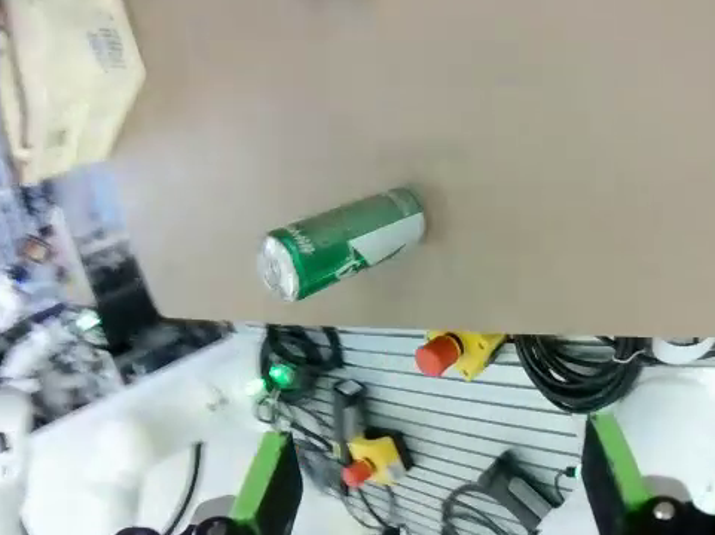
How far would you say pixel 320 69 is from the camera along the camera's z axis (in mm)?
513

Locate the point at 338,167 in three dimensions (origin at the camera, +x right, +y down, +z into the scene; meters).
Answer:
(-0.021, -0.104, 0.552)

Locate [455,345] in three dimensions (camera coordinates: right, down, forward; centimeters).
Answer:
(10.1, 8.1, 54.6)

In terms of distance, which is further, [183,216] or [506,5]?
[183,216]

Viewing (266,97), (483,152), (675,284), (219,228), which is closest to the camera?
(675,284)

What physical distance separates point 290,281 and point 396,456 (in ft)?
1.743

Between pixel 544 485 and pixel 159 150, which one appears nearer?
pixel 544 485

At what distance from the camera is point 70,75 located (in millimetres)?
662

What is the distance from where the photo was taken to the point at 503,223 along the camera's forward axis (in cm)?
40.5

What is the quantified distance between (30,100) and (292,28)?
391 millimetres

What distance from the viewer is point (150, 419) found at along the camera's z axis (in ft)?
2.865

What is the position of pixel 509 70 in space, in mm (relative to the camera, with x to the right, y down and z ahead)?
(103, -136, 344)

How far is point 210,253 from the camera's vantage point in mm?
880

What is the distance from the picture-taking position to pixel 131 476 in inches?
32.77

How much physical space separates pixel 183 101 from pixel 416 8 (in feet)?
1.642

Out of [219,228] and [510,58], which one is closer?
[510,58]

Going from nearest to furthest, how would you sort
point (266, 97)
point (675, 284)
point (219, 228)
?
point (675, 284)
point (266, 97)
point (219, 228)

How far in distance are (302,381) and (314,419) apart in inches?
3.43

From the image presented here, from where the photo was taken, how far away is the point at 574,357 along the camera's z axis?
482mm

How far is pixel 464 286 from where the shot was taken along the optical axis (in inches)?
18.37

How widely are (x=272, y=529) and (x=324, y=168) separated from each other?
19.47 inches

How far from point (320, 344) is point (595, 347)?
516 millimetres

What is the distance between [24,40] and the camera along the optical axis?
0.602 m
